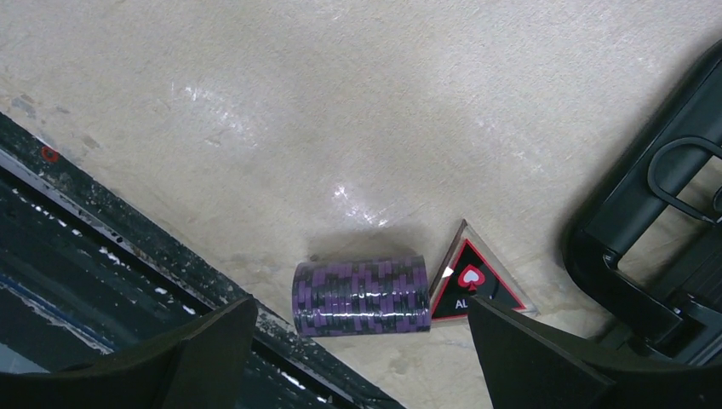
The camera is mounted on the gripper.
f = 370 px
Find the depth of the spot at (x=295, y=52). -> 6.9 inches.
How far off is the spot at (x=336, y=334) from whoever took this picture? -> 7.4 inches.
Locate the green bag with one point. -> I don't see the green bag anywhere in the frame.
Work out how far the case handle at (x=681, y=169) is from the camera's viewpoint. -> 6.3 inches.
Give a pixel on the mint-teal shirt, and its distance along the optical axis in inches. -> This photo doesn't show any mint-teal shirt.
